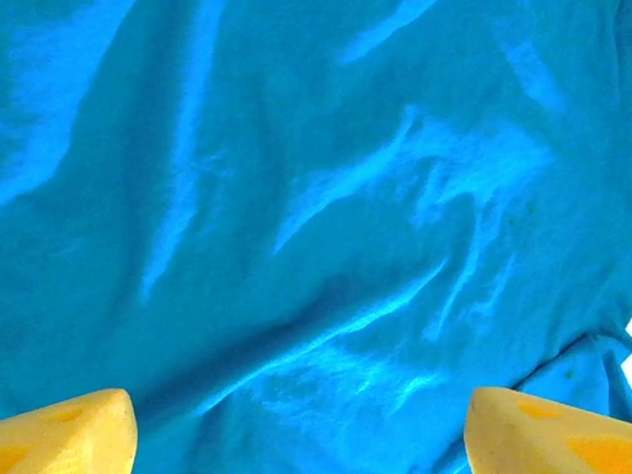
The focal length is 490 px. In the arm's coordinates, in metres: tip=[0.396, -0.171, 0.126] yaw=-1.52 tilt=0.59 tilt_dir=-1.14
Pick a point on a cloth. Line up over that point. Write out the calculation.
Cloth: pixel (300, 191)
Where the gripper would land: (153, 274)
Offset right in the picture: about 0.062 m
Offset up in the picture: about 0.025 m
Picture right, in the arm's axes = (cos(yaw), sin(yaw)) = (cos(-1.52), sin(-1.52)) = (0.051, -0.999)
Picture up, in the arm's axes = (-sin(yaw), cos(yaw)) = (0.999, 0.051)
Move = offset right * picture right + offset up * picture up = 0.062 * (0.051, -0.999) + 0.025 * (0.999, 0.051) = (0.028, -0.061) m
Goal = tip + move = (0.396, -0.171) + (0.028, -0.061) = (0.424, -0.232) m
Distance to move = sqrt(0.028^2 + (-0.061)^2) = 0.067 m
Already lined up (within 0.02 m)? 0.067 >= 0.02, so no
